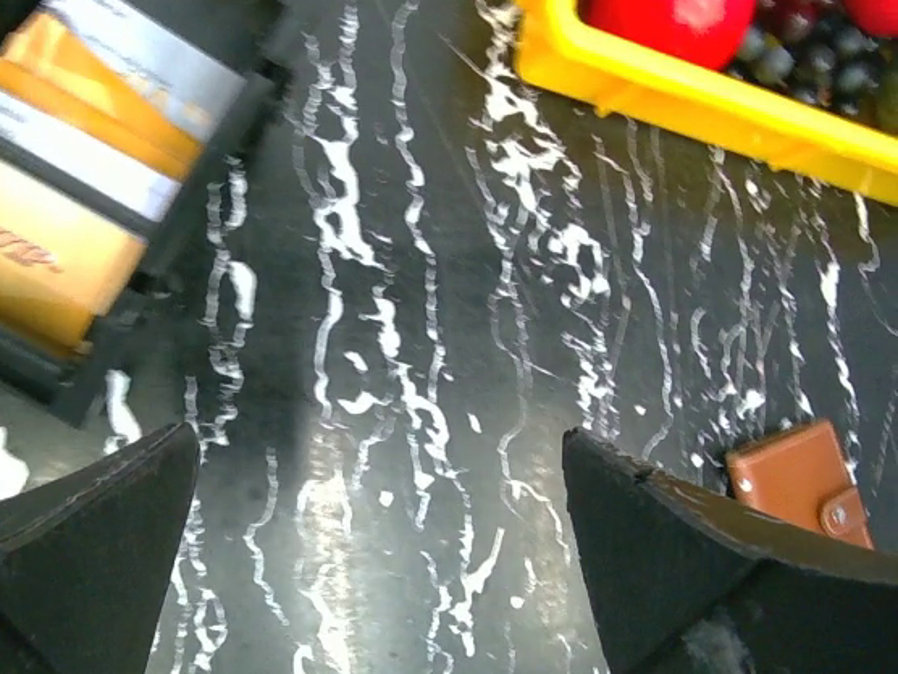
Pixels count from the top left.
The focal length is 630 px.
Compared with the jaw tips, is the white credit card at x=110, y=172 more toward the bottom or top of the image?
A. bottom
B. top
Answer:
B. top
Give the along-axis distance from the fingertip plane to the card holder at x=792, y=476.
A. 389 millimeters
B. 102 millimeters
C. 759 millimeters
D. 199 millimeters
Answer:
B. 102 millimeters
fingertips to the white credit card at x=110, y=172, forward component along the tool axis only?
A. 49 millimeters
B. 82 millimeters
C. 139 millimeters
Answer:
C. 139 millimeters
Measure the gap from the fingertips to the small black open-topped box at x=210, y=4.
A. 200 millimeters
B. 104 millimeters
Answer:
A. 200 millimeters
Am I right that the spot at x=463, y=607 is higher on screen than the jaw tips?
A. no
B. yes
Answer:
A. no
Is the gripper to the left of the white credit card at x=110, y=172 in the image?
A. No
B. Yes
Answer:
A. No
